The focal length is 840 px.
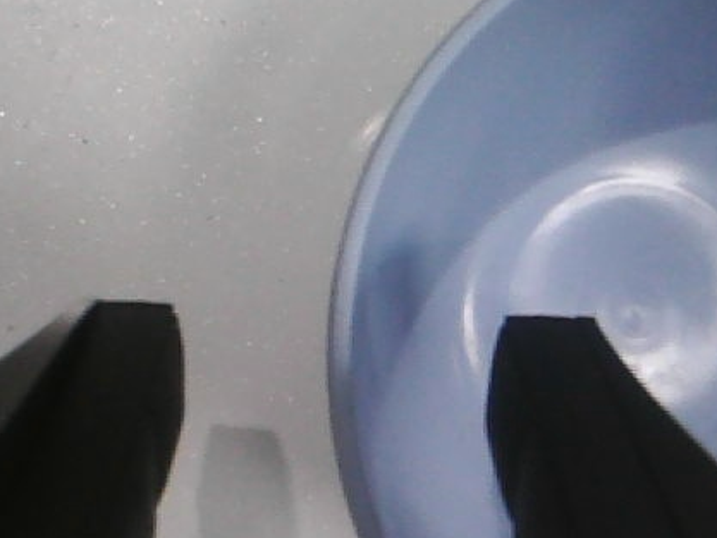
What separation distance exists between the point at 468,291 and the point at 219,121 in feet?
0.203

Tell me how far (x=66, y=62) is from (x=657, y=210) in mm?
127

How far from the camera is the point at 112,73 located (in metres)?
0.169

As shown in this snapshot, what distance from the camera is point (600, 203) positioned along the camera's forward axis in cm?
18.0

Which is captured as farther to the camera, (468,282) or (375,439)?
(468,282)

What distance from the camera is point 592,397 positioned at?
0.097 meters

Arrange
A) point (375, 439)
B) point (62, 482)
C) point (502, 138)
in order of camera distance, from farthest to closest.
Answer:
point (502, 138)
point (375, 439)
point (62, 482)

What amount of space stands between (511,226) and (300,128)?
0.049m

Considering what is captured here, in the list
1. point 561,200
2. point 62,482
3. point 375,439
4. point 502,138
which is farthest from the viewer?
point 561,200

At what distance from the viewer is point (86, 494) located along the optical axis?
0.270 ft

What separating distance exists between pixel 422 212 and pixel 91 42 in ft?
0.256

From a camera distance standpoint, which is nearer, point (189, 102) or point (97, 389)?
point (97, 389)

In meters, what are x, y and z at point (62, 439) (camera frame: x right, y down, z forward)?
(-0.030, 0.017, 0.089)

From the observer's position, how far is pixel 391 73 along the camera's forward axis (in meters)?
0.175

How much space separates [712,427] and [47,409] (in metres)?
0.140

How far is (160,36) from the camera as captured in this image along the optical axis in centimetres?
17.0

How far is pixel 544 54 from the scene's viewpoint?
0.143 m

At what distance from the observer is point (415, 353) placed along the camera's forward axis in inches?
6.38

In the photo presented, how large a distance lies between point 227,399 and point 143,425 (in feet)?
0.261

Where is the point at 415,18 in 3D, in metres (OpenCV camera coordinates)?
(0.012, -0.053, 0.176)

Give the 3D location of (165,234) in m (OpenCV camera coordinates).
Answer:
(-0.039, -0.007, 0.171)

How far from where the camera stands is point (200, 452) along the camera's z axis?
0.565 ft

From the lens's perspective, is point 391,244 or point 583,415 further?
point 391,244
